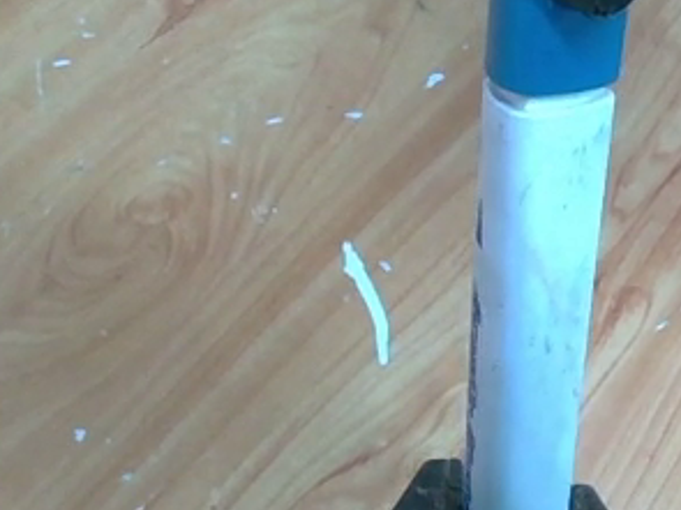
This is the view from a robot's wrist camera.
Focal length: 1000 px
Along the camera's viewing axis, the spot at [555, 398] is 10 cm out.
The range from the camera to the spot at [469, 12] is 30 cm.
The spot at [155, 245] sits 25 cm from the camera.
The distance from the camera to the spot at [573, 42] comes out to 8 cm.
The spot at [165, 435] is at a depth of 23 cm.
